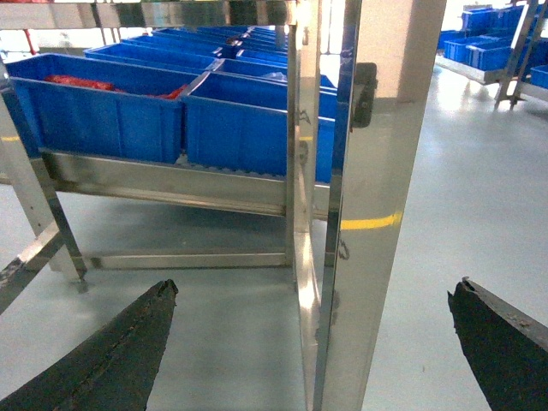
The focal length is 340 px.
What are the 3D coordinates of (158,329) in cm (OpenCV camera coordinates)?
(-3.2, 3.1, 9.2)

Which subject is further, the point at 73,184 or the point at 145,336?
the point at 73,184

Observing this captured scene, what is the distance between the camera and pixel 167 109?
802mm

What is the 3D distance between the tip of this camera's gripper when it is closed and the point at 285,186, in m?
0.767

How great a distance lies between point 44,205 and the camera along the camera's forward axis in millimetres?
758

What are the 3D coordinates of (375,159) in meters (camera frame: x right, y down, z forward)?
(0.050, -0.028, 0.178)

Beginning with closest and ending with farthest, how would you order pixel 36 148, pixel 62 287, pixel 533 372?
pixel 533 372, pixel 36 148, pixel 62 287

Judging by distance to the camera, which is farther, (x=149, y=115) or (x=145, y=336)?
(x=149, y=115)

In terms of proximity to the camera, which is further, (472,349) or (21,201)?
(21,201)

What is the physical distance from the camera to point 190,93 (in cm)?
82.8

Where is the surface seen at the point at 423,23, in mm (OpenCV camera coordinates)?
(70, -92, 164)

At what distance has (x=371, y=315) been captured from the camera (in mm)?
239

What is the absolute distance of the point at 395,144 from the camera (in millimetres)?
172

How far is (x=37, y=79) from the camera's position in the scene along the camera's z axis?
96.7cm

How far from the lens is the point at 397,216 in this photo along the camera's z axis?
0.198m

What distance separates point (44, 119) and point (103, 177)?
0.189 meters

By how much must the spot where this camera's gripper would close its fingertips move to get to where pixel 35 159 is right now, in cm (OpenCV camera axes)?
(-51.9, -13.5, 61.4)

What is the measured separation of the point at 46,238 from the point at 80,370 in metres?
0.838

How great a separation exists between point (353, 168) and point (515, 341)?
120mm

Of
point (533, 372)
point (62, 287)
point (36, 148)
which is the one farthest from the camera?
point (62, 287)

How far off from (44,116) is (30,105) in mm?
33

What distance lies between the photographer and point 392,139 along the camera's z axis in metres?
0.171

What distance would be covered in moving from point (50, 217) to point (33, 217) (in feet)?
0.299

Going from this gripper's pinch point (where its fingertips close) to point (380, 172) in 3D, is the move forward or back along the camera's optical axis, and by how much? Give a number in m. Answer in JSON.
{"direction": "forward", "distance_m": 0.080}

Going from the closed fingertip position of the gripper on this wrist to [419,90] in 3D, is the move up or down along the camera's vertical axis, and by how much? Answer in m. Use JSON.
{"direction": "up", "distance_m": 0.080}

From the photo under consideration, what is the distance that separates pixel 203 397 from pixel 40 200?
1.798 ft

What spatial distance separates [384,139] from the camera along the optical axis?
172 millimetres
